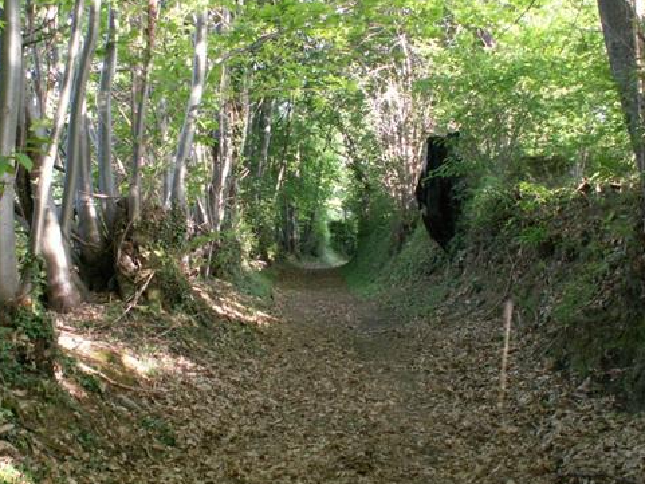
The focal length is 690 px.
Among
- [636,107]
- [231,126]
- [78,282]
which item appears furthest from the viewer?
[231,126]

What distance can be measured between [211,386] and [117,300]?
7.45 ft

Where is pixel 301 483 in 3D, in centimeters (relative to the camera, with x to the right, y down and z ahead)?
(-18, 202, 586)

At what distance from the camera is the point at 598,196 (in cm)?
949

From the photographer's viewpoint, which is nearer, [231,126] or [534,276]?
[534,276]

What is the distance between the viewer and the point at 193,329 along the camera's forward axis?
10.3 m

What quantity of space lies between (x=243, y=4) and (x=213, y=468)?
386 inches

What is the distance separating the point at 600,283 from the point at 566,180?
3.11 meters

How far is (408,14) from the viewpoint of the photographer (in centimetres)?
1542

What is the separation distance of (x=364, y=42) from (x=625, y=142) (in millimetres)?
8249

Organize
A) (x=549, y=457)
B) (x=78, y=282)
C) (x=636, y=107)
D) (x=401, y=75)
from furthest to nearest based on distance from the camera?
(x=401, y=75), (x=78, y=282), (x=636, y=107), (x=549, y=457)

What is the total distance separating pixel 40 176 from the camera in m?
6.77

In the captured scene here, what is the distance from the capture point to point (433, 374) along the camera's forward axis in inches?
373

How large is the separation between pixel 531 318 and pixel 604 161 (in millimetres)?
2569

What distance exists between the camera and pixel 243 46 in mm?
12444

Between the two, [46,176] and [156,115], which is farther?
[156,115]

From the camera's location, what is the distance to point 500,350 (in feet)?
31.0

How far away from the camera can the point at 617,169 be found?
27.3ft

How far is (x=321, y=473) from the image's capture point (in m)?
6.04

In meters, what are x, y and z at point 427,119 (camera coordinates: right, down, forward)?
(3.05, -3.56, 20.16)

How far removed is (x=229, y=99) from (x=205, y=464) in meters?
11.3

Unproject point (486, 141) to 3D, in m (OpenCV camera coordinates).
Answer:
(2.95, -1.82, 12.53)

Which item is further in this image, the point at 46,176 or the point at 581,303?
the point at 581,303
